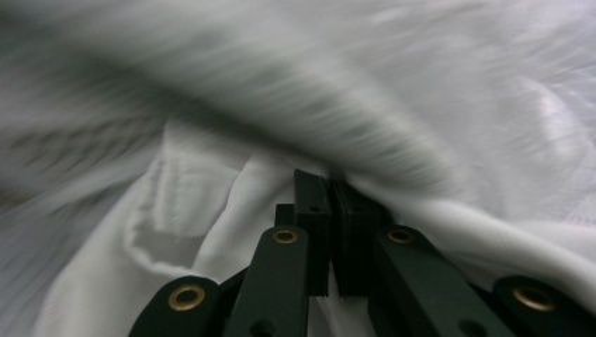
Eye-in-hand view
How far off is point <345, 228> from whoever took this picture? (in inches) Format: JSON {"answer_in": 3.0}
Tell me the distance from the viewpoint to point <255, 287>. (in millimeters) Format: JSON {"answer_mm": 53}
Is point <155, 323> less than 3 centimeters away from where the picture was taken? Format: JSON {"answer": false}
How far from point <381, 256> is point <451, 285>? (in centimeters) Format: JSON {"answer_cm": 1.4}
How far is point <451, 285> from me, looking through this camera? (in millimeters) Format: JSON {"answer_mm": 53}
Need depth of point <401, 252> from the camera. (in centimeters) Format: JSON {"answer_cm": 6.2}
